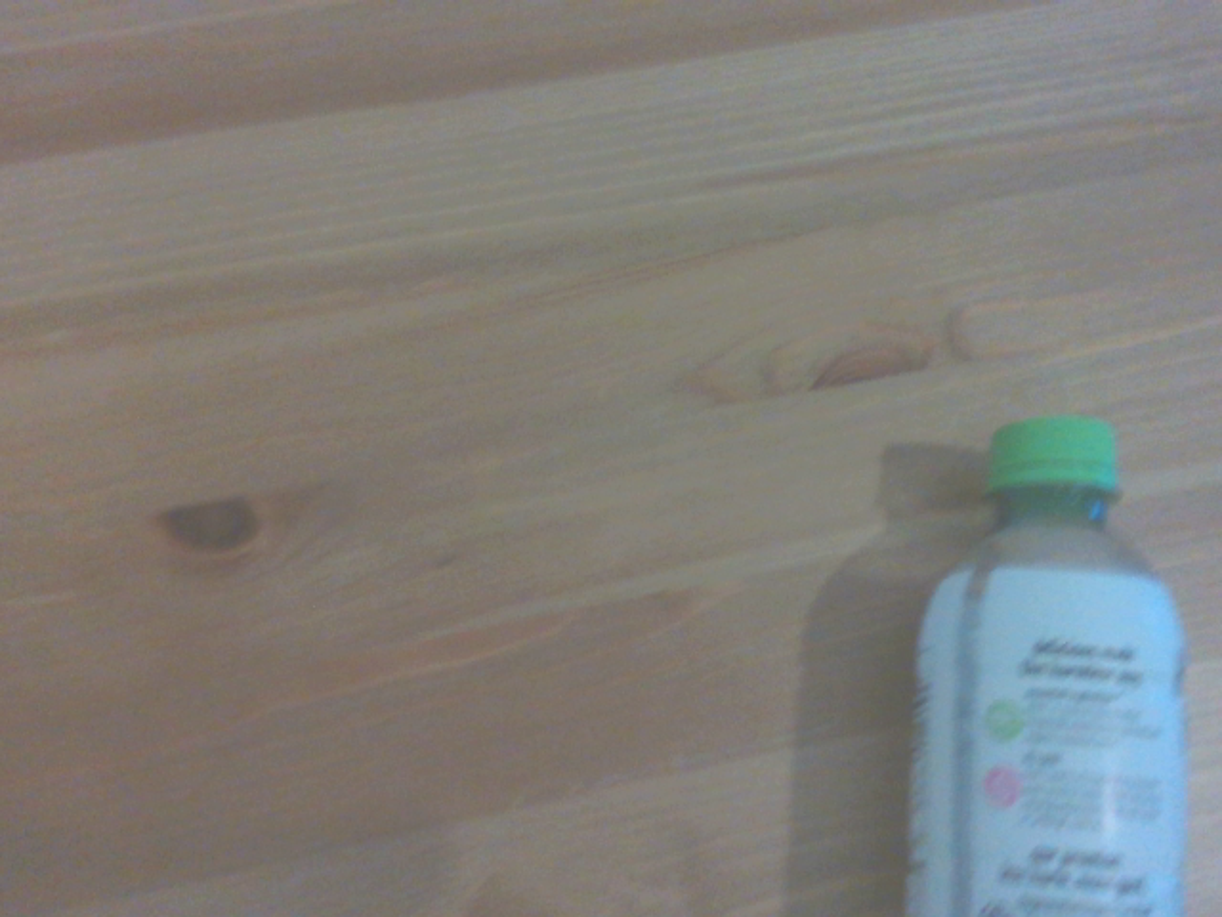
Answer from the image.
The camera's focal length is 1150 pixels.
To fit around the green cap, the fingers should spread 1.7 centimeters.
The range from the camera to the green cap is 28.7 centimeters.
